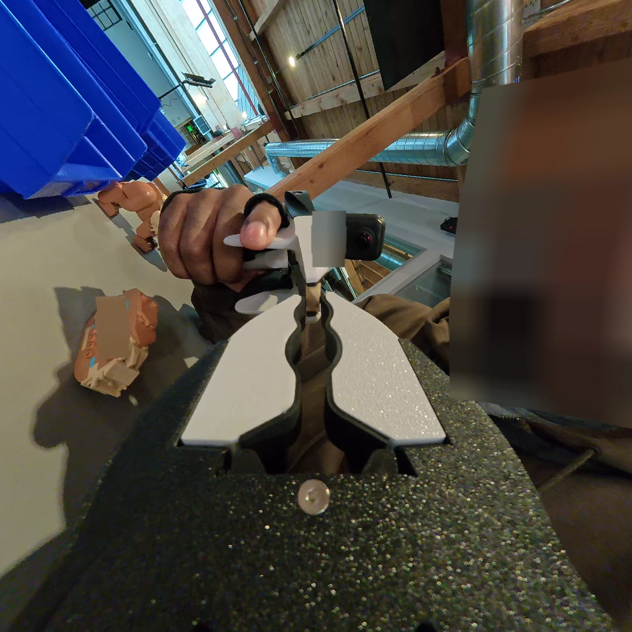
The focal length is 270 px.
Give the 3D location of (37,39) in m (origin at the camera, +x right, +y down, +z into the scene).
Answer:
(-0.292, -0.290, 0.278)

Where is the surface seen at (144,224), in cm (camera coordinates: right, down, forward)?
(-24.6, -13.1, 38.0)

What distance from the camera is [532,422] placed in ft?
0.788

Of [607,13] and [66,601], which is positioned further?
[607,13]

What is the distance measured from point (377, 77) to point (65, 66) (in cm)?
362.3

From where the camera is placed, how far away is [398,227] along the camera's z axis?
10.807 feet

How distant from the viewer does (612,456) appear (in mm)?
219

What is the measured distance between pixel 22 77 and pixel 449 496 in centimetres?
28.5

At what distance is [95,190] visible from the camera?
0.956 ft

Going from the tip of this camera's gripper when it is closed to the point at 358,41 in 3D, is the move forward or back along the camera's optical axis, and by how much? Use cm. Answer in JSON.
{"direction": "forward", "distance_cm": 295.1}

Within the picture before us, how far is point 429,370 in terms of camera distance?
82mm

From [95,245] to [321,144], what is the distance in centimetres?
427.4

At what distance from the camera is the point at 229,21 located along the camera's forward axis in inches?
174.89

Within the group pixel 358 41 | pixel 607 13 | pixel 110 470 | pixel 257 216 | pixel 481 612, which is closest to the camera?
pixel 481 612

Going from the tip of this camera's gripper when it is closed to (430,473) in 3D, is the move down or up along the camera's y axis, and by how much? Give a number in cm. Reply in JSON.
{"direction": "down", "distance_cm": 4.3}

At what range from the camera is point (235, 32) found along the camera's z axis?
4.533m

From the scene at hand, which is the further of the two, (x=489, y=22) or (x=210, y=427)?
(x=489, y=22)

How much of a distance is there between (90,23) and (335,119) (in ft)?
15.862

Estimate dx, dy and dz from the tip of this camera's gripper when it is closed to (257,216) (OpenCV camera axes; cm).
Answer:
(-3.3, -4.9, 1.1)

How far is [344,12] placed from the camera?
300.9 centimetres

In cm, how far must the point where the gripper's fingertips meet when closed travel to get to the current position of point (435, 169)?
384.0

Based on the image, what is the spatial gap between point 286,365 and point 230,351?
0.021 metres

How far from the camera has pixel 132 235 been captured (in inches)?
15.78

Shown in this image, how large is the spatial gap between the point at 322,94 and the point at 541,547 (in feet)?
18.244

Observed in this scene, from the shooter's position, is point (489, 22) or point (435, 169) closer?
point (489, 22)

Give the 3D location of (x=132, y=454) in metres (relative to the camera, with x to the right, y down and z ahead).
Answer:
(-0.042, 0.032, 0.061)

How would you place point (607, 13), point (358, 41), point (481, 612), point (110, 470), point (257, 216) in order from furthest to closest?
1. point (358, 41)
2. point (607, 13)
3. point (257, 216)
4. point (110, 470)
5. point (481, 612)
